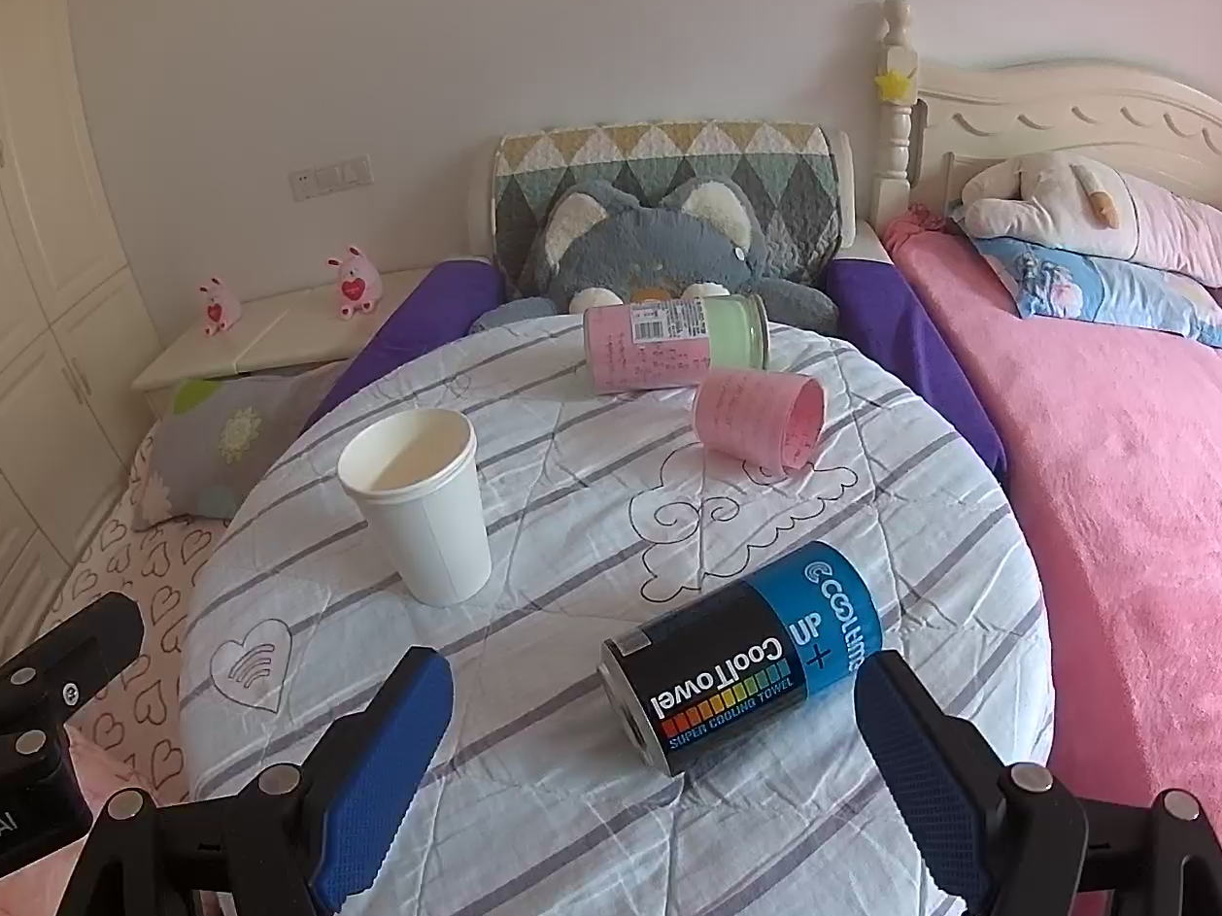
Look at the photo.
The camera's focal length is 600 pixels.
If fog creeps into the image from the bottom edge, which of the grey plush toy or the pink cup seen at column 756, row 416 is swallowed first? The pink cup
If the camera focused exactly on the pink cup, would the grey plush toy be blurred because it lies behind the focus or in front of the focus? Behind the focus
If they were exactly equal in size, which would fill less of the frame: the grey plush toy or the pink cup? The grey plush toy
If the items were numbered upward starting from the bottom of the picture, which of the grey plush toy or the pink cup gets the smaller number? The pink cup
